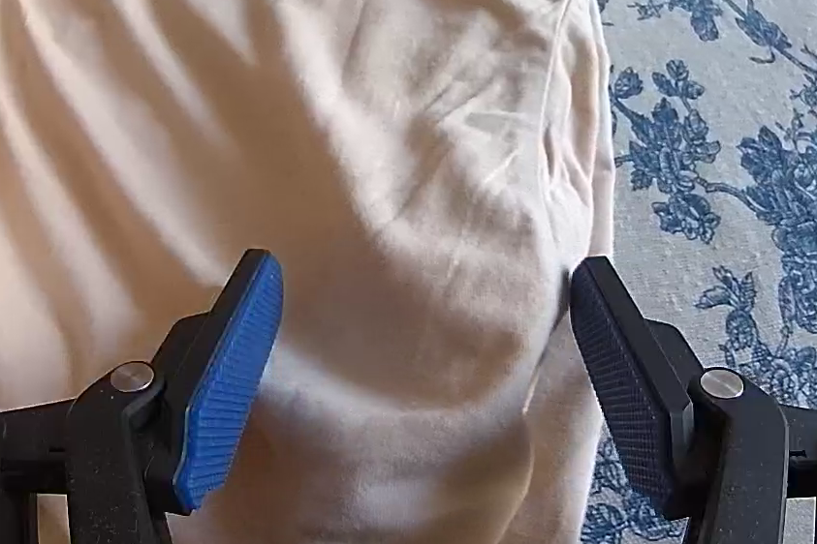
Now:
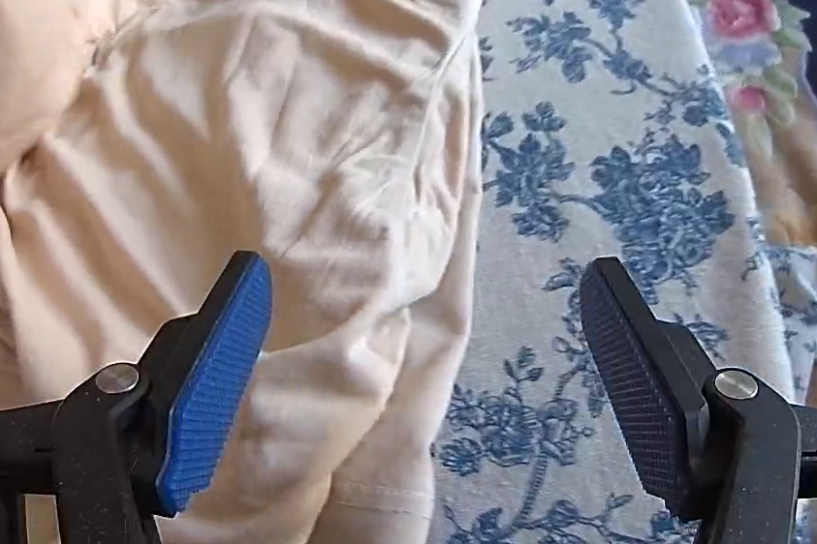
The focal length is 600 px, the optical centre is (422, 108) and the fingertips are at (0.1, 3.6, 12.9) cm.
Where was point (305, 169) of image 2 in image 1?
[391, 118]
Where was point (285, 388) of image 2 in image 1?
[397, 437]
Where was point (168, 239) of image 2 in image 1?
[198, 193]
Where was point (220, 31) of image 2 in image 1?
out of view
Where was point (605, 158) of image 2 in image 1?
[753, 140]
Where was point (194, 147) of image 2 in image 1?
[233, 71]
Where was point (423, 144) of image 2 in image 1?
[548, 100]
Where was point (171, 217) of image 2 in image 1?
[202, 162]
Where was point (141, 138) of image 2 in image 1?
[160, 53]
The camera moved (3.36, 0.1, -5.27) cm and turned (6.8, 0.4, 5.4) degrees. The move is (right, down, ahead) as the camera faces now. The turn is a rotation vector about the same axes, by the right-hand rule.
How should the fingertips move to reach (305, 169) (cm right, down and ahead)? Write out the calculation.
Same point in image 1: (391, 118)
Lens distortion: small
Without the rotation = (391, 118) rotated by (-6.8, -0.4, -5.4) degrees = (391, 193)
Parallax in x = 391 - 305 = 86 px
Pixels from centre = 391 - 422 = -31 px
Depth = (focal length · move right - pixels from centre · move ahead) / parallax = (600 · 3.36 - (-31) · (-5.27)) / 86 = (2016 - 163.37) / 86 = 1852.63 / 86 = 21.5 cm
Right of the camera = (x - centre x) · depth / focal length = (305 - 422) · 21.5 / 600 = -4.2 cm
Down from the camera = (y - centre y) · depth / focal length = (169 - 108) · 21.5 / 600 = 2.2 cm
Offset = (right, down, depth) - fingertips = (-4.2, 2.2, 21.5) - (0.1, 3.6, 12.9) = (-4.3, -1.4, 8.6) cm
Would closing now pinch that exact spot? no
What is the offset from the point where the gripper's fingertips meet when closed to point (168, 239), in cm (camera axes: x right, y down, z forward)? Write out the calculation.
Same point in image 1: (198, 193)
Lens distortion: too large to triangulate
Estimated depth ≈ 19.6 cm
Right of the camera ≈ -9.1 cm
Down from the camera ≈ 4.7 cm
Offset = (right, down, depth) - fingertips = (-9.1, 4.7, 19.6) - (0.1, 3.6, 12.9) = (-9.2, 1.1, 6.7) cm
Would closing now pinch that exact spot? no
